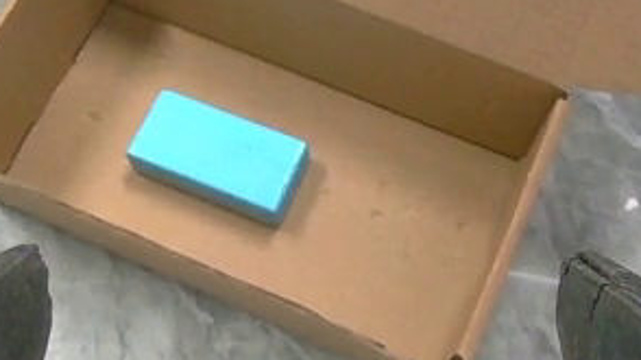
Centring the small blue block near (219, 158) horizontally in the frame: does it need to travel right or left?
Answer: right
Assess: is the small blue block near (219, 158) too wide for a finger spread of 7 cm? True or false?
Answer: False.
